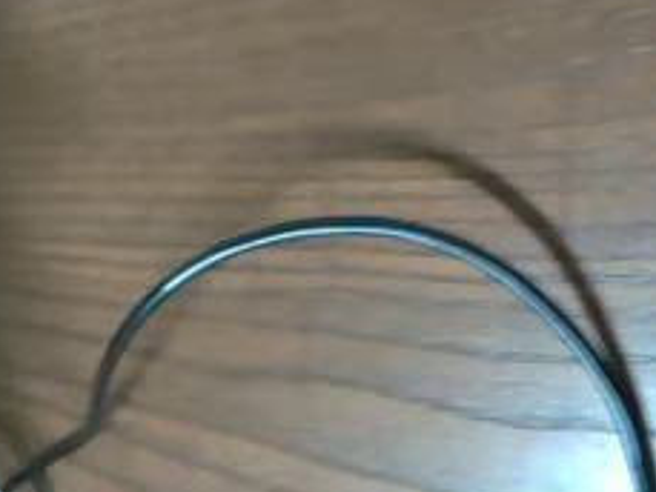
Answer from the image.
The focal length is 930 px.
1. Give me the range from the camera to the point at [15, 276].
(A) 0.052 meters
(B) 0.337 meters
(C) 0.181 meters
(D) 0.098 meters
B
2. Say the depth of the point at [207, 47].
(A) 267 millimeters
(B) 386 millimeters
A
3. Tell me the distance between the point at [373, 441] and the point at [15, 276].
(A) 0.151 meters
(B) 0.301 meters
A
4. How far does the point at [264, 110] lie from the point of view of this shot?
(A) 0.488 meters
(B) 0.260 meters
B
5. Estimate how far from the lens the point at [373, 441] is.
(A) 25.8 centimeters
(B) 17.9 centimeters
A
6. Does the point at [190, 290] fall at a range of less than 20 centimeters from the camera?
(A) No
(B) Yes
A
